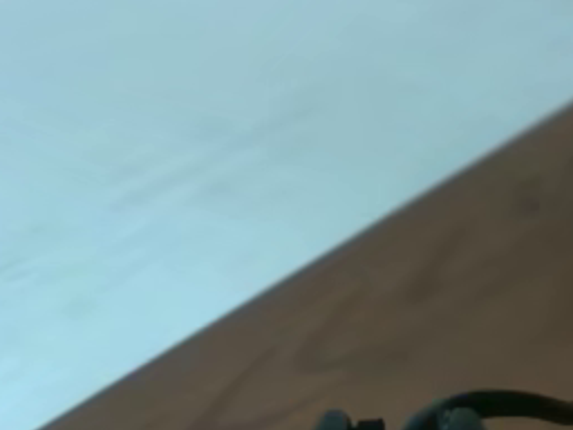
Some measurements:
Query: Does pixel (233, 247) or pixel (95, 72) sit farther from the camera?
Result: pixel (233, 247)
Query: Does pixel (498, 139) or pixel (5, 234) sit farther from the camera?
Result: pixel (498, 139)
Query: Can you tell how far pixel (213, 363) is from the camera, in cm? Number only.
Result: 61.3
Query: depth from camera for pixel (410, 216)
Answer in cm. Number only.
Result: 68.3
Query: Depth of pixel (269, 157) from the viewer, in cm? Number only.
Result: 61.0
